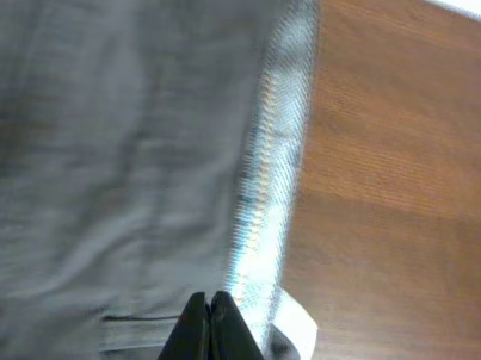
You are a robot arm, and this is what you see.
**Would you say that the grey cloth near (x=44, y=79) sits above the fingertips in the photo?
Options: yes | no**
yes

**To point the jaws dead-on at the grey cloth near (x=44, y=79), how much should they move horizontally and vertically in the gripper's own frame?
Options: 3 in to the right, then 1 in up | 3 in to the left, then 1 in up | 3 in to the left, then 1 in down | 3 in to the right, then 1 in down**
3 in to the left, then 1 in up

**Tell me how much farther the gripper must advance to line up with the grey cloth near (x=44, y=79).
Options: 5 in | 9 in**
5 in

